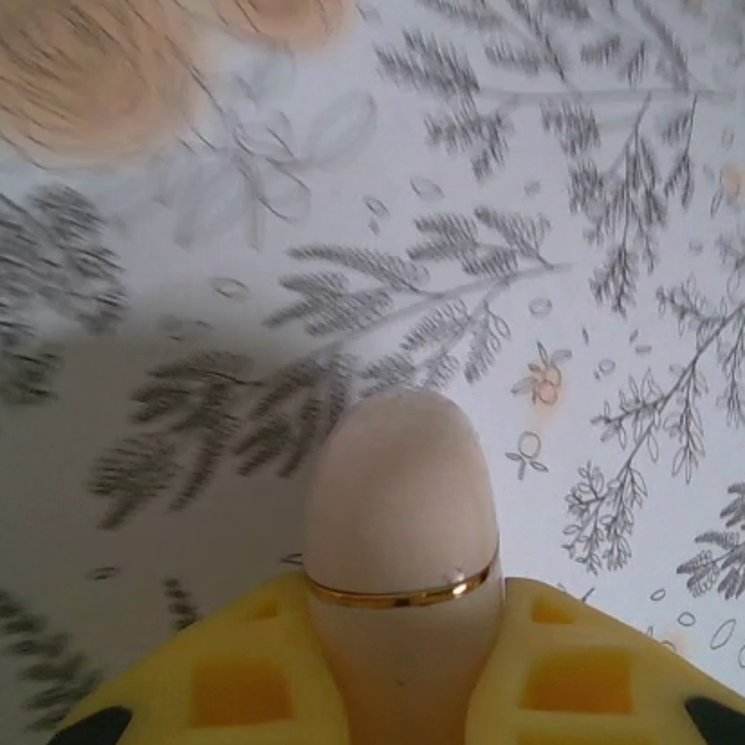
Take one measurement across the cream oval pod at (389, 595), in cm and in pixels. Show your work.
Physical size ≈ 2.0 cm
Edges: (310, 603), (502, 584)
Size in the image = √((502 - 310)² + (603 - 584)²) = 193 px
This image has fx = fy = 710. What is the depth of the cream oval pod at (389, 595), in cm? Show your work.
Distance from the camera = focal length · physical size / size in the image = 710 · 2.0 / 193 = 7.4 cm
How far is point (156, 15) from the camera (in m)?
0.118
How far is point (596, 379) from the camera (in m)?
0.163
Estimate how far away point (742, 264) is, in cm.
19.9
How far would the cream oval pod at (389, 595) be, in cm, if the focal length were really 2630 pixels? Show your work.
Distance from the camera = focal length · physical size / size in the image = 2630 · 2.0 / 193 = 27.3 cm
